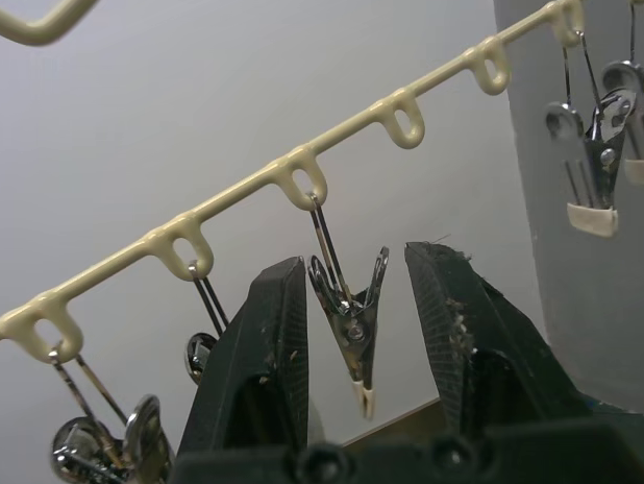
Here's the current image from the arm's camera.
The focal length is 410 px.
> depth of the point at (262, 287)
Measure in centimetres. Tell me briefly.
Looks like 8.6 cm.
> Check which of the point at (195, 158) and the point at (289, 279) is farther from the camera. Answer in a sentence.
The point at (195, 158) is deeper.
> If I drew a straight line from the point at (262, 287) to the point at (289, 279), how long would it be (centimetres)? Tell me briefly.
About 0.6 cm.
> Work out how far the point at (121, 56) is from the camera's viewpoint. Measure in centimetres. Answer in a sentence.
It's about 56.5 cm away.
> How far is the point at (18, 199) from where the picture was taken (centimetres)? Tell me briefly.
About 59.0 cm from the camera.
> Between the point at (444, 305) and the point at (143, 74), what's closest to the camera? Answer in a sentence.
The point at (444, 305) is the nearer one.
